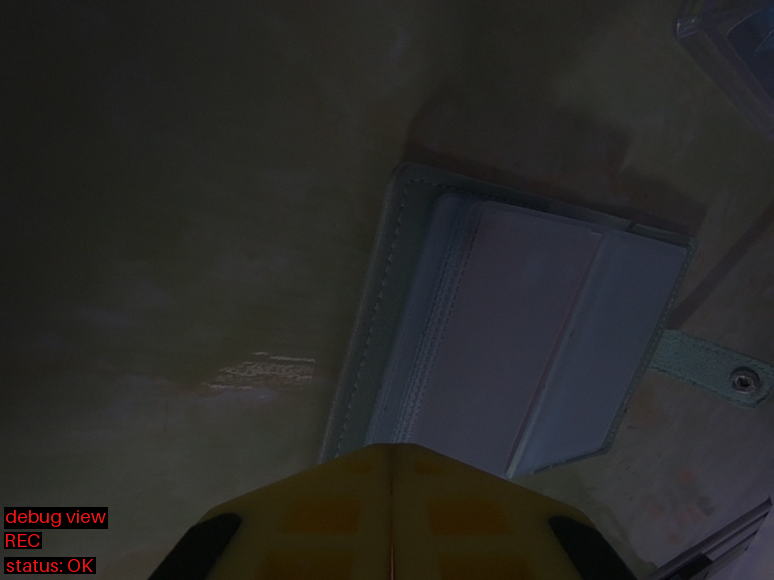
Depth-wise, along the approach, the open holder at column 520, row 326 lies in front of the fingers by 4.7 cm.
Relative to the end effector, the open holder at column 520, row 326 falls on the right.
